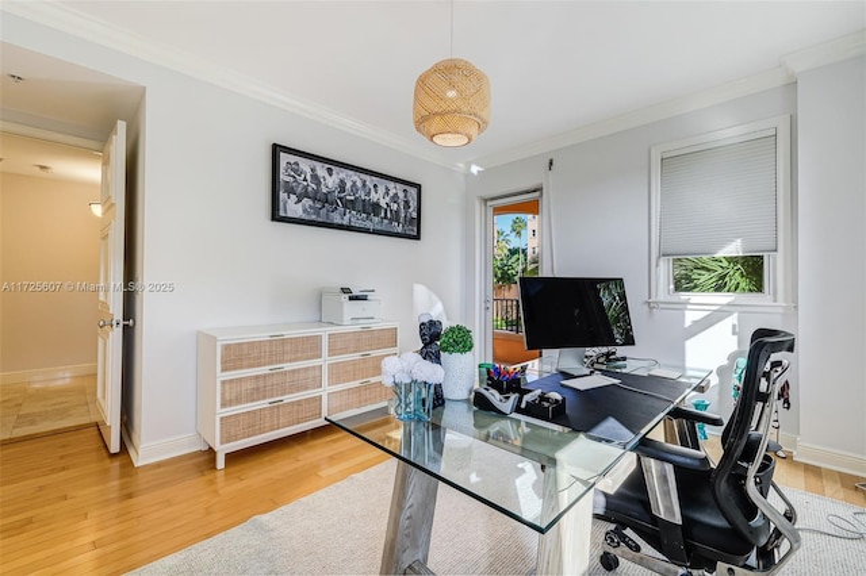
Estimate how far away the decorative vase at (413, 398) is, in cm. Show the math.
Opposite edges: (393, 399), (434, 399)
Physical span ≈ 15.1 cm
Span in pixels = 434 − 393 = 41 px
Focal length ≈ 380 px
Depth = focal length × physical span ÷ span in pixels = 380 × 15.1 ÷ 41 = 140.0 cm
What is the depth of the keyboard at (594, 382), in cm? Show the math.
Opposite edges: (560, 384), (620, 381)
Physical span ≈ 29.1 cm
Span in pixels = √((620 − 560)² + (384 − 381)²) = 60 px
Depth = focal length × physical span ÷ span in pixels = 380 × 29.1 ÷ 60 = 184.3 cm
